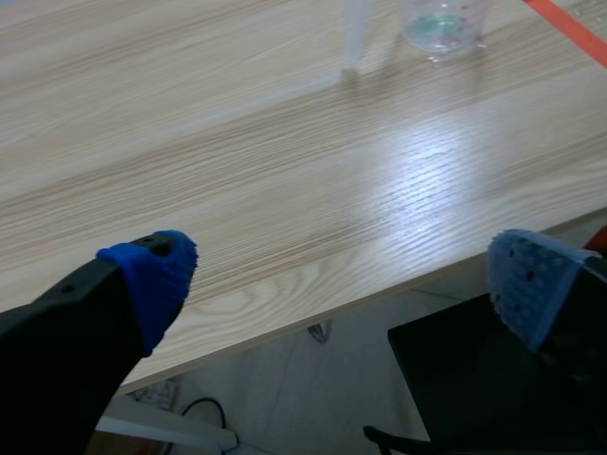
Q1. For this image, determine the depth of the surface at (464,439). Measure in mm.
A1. 396 millimetres

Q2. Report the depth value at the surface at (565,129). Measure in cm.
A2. 29.3 centimetres

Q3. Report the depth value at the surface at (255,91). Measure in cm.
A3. 37.4 centimetres

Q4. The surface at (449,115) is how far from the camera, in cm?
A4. 31.9 centimetres

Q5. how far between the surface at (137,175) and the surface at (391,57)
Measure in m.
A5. 0.249 metres

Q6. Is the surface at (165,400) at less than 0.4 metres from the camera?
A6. no

